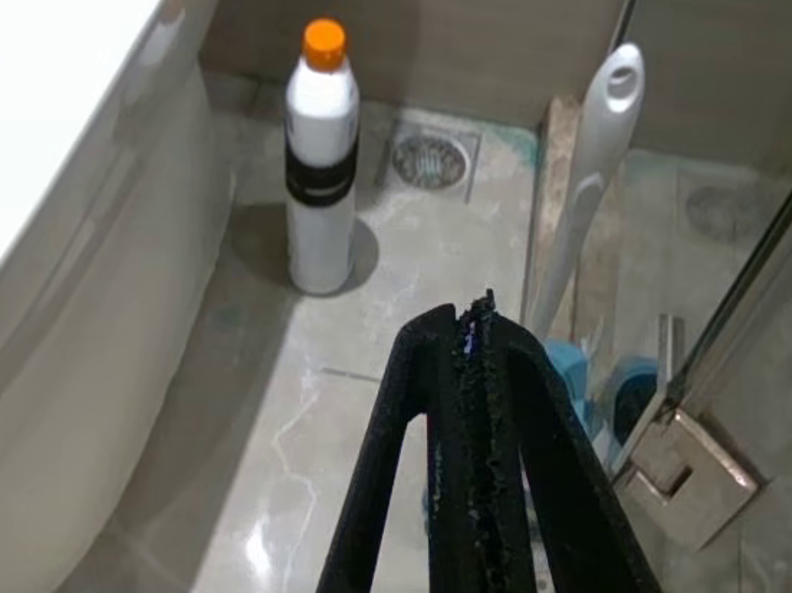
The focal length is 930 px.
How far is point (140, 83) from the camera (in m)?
0.488
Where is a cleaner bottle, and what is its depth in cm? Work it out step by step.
Position in the image: (321, 161)
Endpoints: (285, 156), (357, 156)
Span in the image = 357 - 285 = 72 px
Physical span: about 5.9 cm
Distance from the camera = focal length * physical span / span in the image = 930 * 5.9 / 72 = 76.2 cm
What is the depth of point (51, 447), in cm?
68.2
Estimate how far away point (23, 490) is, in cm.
66.3
